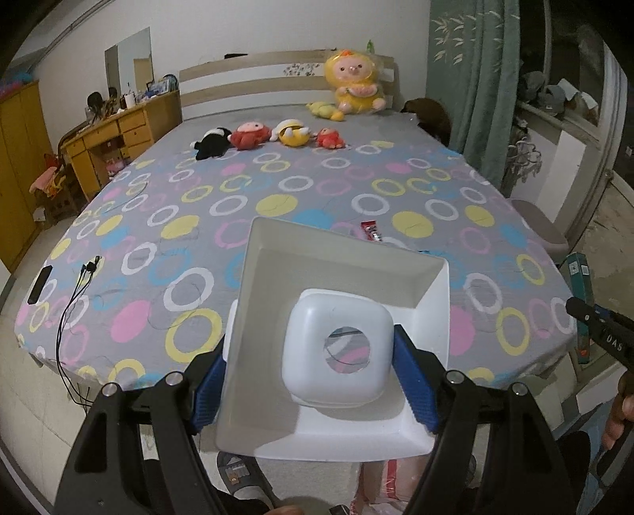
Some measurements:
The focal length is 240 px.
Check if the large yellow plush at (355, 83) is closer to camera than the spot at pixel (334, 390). No.
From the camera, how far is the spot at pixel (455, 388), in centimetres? Around 6.3cm.
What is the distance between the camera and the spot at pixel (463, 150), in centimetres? Around 114.5cm.
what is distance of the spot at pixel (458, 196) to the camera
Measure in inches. Around 26.8in.
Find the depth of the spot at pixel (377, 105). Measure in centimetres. Around 136.4cm.
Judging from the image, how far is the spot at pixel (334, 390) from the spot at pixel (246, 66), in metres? Around 2.139m.
